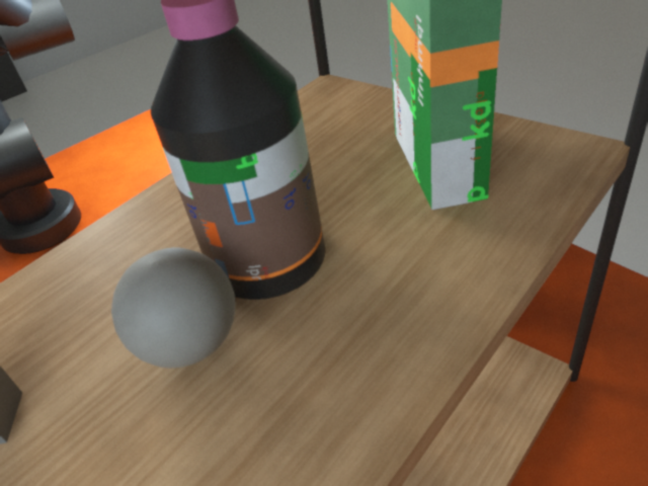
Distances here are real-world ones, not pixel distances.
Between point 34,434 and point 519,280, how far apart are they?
246 mm

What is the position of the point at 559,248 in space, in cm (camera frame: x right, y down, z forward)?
(12.9, 0.3, 30.7)

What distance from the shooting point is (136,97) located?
270.0 centimetres

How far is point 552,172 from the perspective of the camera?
1.160ft

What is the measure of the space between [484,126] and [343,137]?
0.14m

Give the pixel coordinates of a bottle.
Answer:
(238, 151)

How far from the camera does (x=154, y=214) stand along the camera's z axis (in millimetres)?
378

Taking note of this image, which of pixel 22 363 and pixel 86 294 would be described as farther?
pixel 86 294

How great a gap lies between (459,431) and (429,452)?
33 millimetres

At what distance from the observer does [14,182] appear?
29.25 inches

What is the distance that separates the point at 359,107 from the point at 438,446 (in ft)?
0.96

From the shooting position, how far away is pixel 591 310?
0.46 meters

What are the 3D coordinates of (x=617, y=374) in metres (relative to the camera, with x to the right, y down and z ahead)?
(0.277, 0.124, 0.529)

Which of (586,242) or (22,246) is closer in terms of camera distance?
(22,246)

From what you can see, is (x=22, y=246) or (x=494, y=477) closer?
(x=494, y=477)

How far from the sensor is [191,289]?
9.62 inches

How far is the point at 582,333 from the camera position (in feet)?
1.59

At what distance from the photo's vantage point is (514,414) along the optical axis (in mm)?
494

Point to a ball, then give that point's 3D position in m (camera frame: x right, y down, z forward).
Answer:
[173,308], at (-0.064, 0.028, 0.240)
